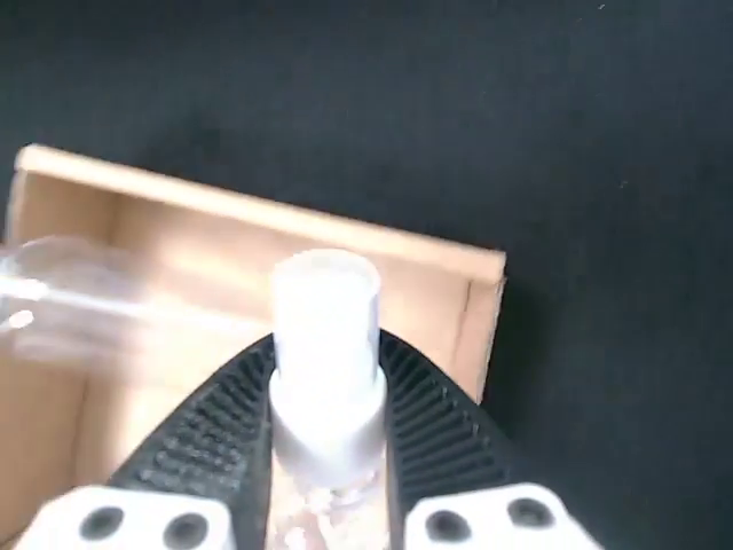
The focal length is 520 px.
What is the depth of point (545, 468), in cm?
19.6
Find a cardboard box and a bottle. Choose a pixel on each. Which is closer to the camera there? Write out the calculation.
Cardboard box: at (72, 424), depth ≈ 22.0 cm
Bottle: at (326, 383), depth ≈ 10.2 cm
Compare the depths: 10.2 < 22.0
Closer to the camera: bottle
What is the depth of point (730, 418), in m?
0.186
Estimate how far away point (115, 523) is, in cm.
7.6
